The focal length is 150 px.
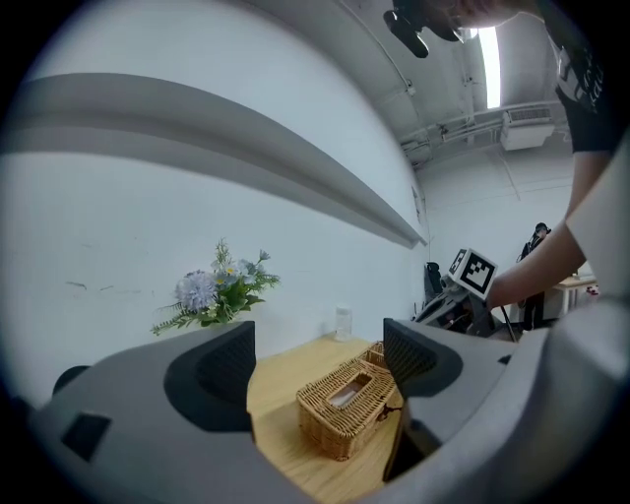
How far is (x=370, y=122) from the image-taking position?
1051 millimetres

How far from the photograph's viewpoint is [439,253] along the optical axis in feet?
7.365

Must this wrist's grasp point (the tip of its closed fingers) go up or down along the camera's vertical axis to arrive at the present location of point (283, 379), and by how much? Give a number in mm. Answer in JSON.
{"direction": "down", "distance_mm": 307}

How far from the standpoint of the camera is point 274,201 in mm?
528

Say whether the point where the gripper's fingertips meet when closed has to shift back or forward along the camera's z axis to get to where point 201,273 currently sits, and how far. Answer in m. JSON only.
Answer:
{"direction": "forward", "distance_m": 0.111}

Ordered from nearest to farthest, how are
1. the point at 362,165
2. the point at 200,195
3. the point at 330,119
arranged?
the point at 200,195
the point at 330,119
the point at 362,165

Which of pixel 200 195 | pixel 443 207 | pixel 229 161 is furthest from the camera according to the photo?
pixel 443 207

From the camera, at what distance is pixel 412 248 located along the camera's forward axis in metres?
1.999

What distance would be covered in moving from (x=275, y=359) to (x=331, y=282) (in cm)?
40.7

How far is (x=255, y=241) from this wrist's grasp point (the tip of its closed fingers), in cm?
42.1

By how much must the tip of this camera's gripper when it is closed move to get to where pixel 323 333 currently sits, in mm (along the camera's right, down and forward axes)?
(22, 325, 515)

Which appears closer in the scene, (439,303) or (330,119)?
(439,303)

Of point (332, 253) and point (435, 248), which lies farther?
point (435, 248)

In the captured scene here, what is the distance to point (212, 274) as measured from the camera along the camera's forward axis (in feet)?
0.732

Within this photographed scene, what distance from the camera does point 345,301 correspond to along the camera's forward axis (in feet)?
2.479

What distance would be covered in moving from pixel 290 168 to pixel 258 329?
63.4cm

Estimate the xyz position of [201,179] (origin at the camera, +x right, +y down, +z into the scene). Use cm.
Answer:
(-34.6, -21.2, 35.4)

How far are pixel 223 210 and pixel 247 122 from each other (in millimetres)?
283

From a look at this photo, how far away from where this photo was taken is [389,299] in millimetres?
1196

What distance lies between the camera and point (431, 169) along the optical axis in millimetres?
2340

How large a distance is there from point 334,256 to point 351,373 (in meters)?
0.511

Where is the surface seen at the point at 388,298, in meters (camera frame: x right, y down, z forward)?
(0.619, 0.420, 1.182)

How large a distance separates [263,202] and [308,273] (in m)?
0.327

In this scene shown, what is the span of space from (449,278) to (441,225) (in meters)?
2.904

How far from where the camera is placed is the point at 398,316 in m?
1.348

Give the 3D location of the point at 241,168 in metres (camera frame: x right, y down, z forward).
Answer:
(-0.260, -0.283, 0.445)

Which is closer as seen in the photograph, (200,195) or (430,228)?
(200,195)
